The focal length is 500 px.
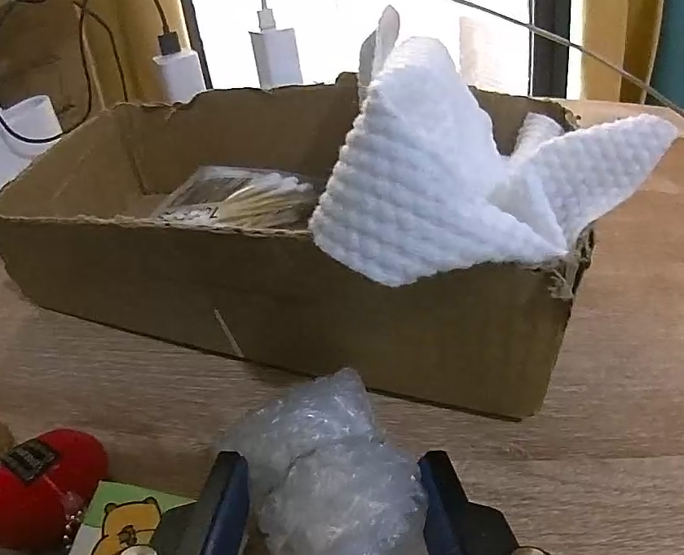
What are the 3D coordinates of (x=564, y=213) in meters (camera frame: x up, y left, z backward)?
(0.018, -0.059, -0.125)

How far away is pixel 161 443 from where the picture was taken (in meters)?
0.166

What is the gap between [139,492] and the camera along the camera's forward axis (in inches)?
4.85

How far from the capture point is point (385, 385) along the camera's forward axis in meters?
0.164

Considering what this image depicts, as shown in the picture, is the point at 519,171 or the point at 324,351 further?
the point at 324,351

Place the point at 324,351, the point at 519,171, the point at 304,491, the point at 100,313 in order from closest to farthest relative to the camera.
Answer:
the point at 304,491 < the point at 519,171 < the point at 324,351 < the point at 100,313

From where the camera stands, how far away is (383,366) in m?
0.155

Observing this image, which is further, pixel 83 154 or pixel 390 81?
pixel 83 154

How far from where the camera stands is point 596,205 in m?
0.121

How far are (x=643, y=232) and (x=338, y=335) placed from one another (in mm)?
183

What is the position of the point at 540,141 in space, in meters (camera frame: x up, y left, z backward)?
(0.055, -0.078, -0.184)

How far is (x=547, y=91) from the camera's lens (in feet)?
3.709

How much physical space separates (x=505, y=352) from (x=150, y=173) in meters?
0.256

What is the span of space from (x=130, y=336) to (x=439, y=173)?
0.168 metres

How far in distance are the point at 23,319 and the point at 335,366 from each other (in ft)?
0.613

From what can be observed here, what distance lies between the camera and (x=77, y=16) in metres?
0.363

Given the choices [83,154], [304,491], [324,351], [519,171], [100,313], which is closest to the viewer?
[304,491]

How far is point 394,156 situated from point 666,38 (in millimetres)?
1009

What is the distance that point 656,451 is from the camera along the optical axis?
5.38 inches

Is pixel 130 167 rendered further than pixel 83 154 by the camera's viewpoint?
Yes

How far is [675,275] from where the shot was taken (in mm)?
203

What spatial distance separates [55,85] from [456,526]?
48.3 centimetres

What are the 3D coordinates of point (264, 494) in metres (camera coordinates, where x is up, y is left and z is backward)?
(-0.052, 0.019, -0.113)
